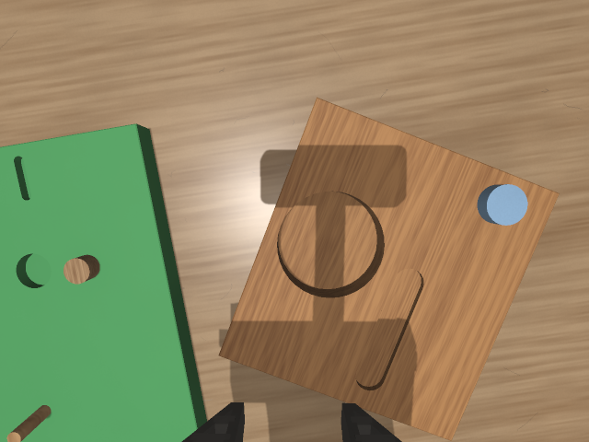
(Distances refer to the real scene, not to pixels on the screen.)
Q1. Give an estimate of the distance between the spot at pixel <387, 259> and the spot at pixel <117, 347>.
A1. 15.0 cm

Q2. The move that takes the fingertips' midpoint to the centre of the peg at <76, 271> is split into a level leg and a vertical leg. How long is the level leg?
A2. 11.1 cm

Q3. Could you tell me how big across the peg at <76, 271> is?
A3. 1.3 cm

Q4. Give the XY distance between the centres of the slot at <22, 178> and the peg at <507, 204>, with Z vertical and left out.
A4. 23.9 cm

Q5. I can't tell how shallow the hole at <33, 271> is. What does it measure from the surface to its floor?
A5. 0.7 cm

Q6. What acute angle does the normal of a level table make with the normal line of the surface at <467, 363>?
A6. 0°

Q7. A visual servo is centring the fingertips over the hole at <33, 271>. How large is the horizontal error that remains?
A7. 13.8 cm

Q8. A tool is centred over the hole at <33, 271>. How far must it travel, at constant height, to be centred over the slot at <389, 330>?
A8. 18.6 cm

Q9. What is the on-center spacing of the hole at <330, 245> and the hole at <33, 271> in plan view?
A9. 15.5 cm

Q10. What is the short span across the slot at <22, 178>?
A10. 0.5 cm

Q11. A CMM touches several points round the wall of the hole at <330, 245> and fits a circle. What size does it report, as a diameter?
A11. 5.3 cm

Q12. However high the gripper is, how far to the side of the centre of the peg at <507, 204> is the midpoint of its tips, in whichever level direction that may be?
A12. 11.8 cm

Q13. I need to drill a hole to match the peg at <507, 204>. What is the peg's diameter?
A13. 1.9 cm

